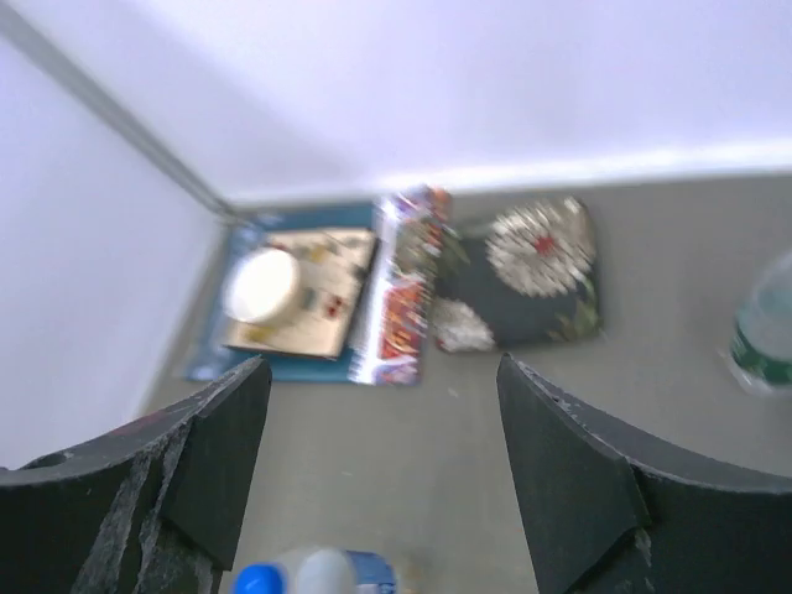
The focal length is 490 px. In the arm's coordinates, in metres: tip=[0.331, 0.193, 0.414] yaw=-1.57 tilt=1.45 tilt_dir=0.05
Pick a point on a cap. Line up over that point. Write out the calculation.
Cap: pixel (262, 576)
Where the gripper would land: (556, 529)
Offset right in the image: about -0.164 m
Offset up in the image: about -0.046 m
Image right, in the arm's axes = (cos(yaw), sin(yaw)) = (cos(-1.57), sin(-1.57)) = (0.001, -1.000)
Image up, in the arm's axes = (-sin(yaw), cos(yaw)) = (1.000, 0.001)
Move = offset right * image right + offset up * image up = -0.164 * (0.001, -1.000) + (-0.046) * (1.000, 0.001) = (-0.046, 0.164) m
Target = tip + move = (0.331, 0.193) + (-0.046, 0.164) = (0.285, 0.357) m
Distance to move = sqrt((-0.046)^2 + 0.164^2) = 0.170 m
Lined up before moving (within 0.02 m)? 0.170 >= 0.02, so no
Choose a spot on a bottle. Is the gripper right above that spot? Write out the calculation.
Bottle: pixel (760, 358)
Where the gripper would land: (556, 529)
Offset right in the image: about 0.187 m
Offset up in the image: about 0.101 m
Image right, in the arm's axes = (cos(yaw), sin(yaw)) = (cos(-1.57), sin(-1.57)) = (0.001, -1.000)
Image up, in the arm's axes = (-sin(yaw), cos(yaw)) = (1.000, 0.001)
Move = offset right * image right + offset up * image up = 0.187 * (0.001, -1.000) + 0.101 * (1.000, 0.001) = (0.101, -0.187) m
Target = tip + move = (0.331, 0.193) + (0.101, -0.187) = (0.432, 0.006) m
Distance to move = sqrt(0.101^2 + (-0.187)^2) = 0.213 m
Lined up (within 0.02 m)? 0.213 >= 0.02, so no
